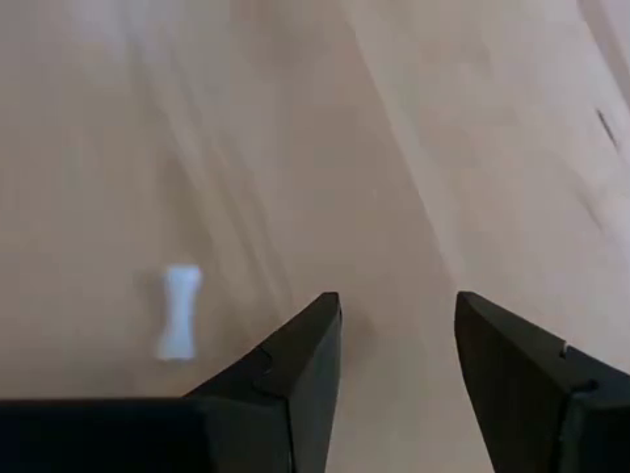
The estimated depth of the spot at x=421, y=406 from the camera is 11.7 centimetres.
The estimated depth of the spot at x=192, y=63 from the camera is 13.2 centimetres.
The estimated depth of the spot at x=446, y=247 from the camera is 12.7 centimetres.
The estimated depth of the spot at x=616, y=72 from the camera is 14.3 centimetres.
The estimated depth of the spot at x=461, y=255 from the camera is 12.6 centimetres.
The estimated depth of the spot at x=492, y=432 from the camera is 7.9 centimetres.
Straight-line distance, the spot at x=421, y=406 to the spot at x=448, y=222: 5.5 centimetres.
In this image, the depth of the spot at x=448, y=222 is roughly 12.8 centimetres.
